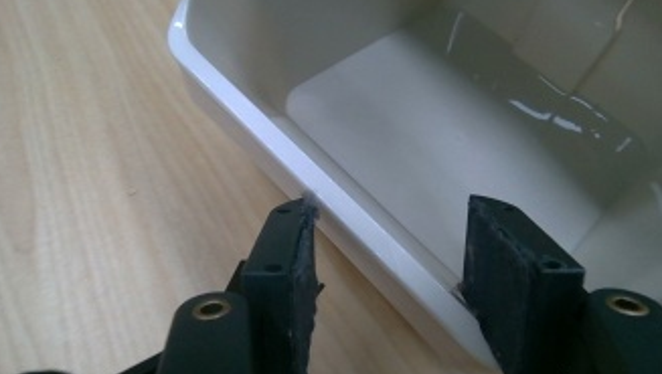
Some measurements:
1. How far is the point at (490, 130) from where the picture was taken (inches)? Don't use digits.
Eight inches.
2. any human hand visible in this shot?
No
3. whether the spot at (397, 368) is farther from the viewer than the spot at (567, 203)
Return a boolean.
False
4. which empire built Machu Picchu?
The Inca Empire
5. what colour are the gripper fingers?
Black
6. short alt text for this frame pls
Gripper jaws straddling a tray's rim
